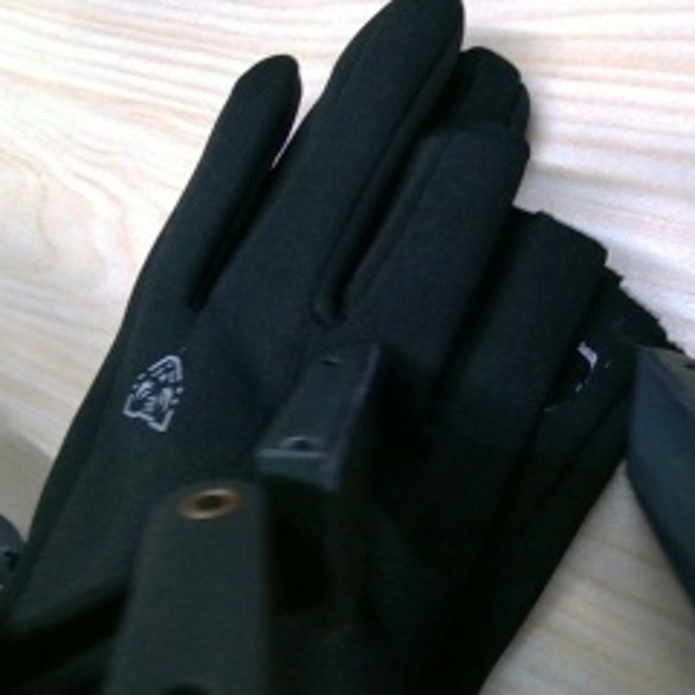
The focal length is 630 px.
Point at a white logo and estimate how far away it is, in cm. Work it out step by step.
Pixel: (152, 403)
Edge pixels: (144, 419), (171, 358)
Apparent span = √((171 − 144)² + (419 − 358)²) = 67 px
Real span ≈ 1.0 cm
Depth = focal length × real span ÷ apparent span = 630 × 1.0 ÷ 67 = 9.4 cm
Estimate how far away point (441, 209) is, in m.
0.10
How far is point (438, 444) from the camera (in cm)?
9.0
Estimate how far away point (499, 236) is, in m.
0.10
